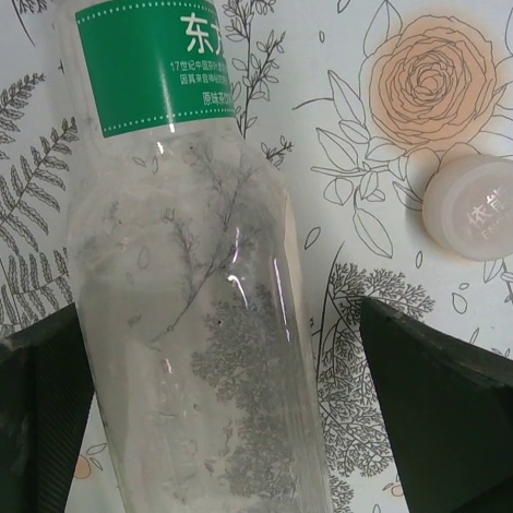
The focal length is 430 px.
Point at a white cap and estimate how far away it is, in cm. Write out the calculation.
Location: (482, 205)
Opposite edges: (470, 258), (495, 158)
Span in the image = sqrt((495 - 470)**2 + (258 - 158)**2) = 103 px
Physical span ~ 3.1 cm
Depth = focal length * physical span / span in the image = 430 * 3.1 / 103 = 12.9 cm
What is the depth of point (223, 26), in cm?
13.0
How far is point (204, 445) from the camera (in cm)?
9.7
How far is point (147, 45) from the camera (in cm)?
9.1
